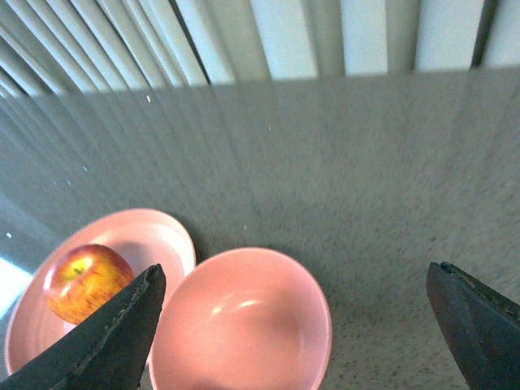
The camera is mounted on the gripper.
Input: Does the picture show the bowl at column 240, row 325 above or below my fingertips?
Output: below
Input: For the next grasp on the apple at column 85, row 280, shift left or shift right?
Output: left
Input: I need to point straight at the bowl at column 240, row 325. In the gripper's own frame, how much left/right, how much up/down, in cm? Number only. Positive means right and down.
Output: -2.6, 17.4
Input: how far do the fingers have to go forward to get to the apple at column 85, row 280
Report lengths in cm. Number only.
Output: 14.4
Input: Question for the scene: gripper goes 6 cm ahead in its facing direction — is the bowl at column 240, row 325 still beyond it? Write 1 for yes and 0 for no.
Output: 1
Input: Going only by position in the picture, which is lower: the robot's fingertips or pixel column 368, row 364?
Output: pixel column 368, row 364
